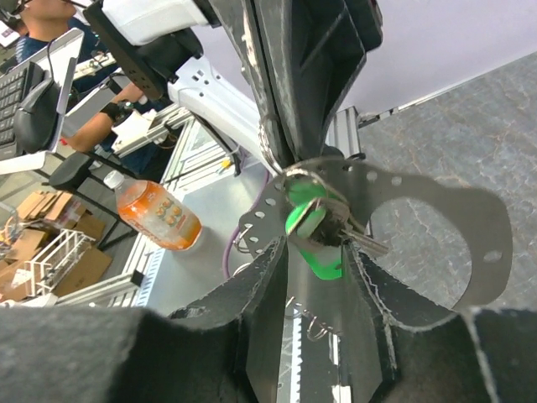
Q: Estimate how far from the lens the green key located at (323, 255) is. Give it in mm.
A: 142 millimeters
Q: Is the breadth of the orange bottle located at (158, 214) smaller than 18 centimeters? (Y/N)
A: Y
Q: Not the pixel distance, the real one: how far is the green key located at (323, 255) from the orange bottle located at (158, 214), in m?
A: 0.610 meters
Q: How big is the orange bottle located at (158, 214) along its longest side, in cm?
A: 17.7 centimeters
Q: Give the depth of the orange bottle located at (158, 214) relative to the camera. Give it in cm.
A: 67.4 centimeters
